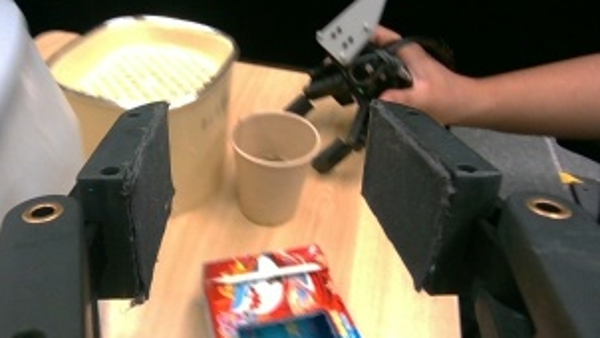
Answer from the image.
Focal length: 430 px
The depth of the cup is 0.390m.
The cup is roughly 0.059m across.
Along its longest axis, the cup measures 0.098m.
